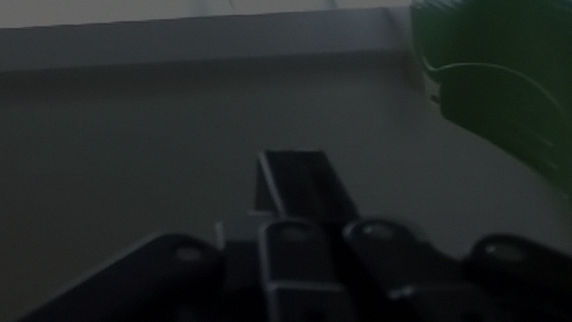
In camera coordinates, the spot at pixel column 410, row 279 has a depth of 11.9cm.
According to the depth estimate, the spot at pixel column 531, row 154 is 30.1cm from the camera.
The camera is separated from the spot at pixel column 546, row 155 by 29.0cm.
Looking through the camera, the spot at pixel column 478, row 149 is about 52.6cm away.
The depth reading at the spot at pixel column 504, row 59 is 30.9cm.
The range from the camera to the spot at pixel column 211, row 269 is 11.8cm.
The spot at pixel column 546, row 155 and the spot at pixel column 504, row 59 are 4.2cm apart.
